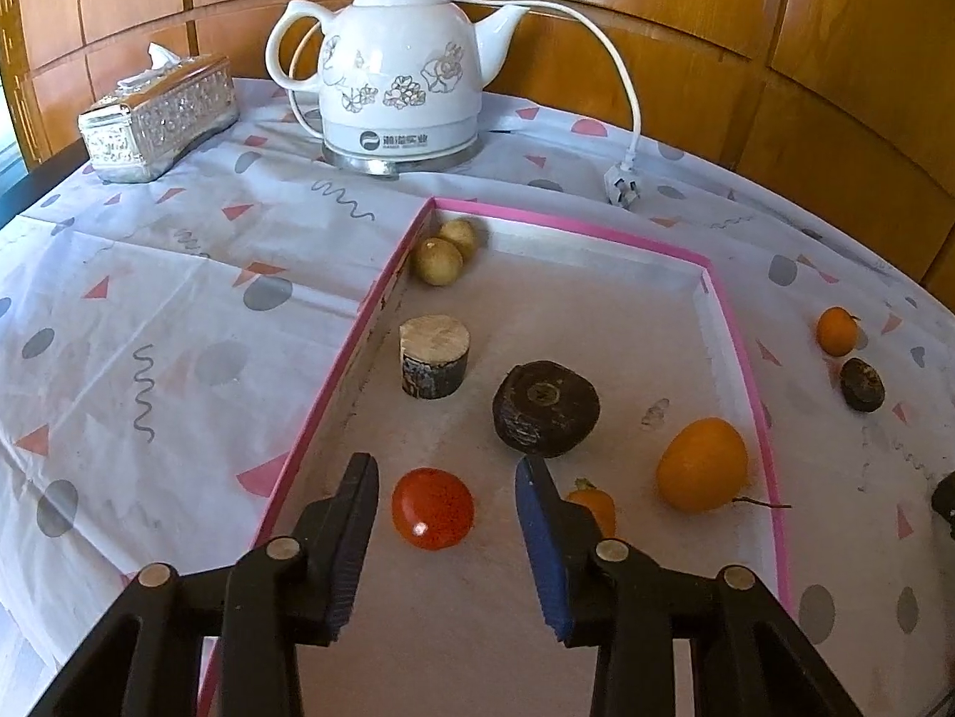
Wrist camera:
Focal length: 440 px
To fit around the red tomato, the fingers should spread 3 cm.
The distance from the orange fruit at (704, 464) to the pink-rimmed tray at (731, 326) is 10 cm.
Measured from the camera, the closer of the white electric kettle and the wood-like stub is the wood-like stub.
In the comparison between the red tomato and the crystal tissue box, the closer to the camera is the red tomato.
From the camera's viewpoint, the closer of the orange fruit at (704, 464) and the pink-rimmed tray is the orange fruit.
